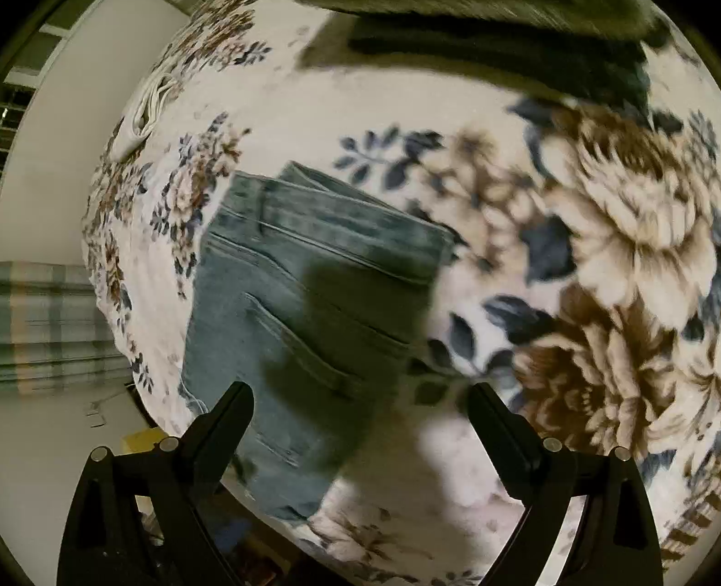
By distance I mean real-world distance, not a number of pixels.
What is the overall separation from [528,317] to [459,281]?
0.117ft

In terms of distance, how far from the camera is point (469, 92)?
4.53 inches

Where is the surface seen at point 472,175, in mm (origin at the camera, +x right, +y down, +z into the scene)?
(52, -55, 116)

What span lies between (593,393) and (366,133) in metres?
0.172

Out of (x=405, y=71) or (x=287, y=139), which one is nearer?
(x=405, y=71)

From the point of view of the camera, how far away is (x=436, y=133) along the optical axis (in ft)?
0.400

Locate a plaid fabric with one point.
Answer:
[45, 316]

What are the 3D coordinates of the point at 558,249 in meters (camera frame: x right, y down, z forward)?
(0.084, -0.019, 0.098)

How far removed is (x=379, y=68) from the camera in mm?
135

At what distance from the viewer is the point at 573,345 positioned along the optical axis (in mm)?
94

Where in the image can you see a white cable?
(150, 101)

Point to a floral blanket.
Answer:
[612,251]

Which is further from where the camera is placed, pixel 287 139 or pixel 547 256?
pixel 287 139

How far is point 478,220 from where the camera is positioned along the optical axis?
11.5 centimetres

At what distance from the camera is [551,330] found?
10.0 centimetres

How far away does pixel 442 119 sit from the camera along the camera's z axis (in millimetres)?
120

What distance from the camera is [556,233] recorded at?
98mm

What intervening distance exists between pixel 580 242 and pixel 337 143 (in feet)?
0.442

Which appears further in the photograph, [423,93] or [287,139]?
[287,139]

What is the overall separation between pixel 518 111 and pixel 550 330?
0.109 m
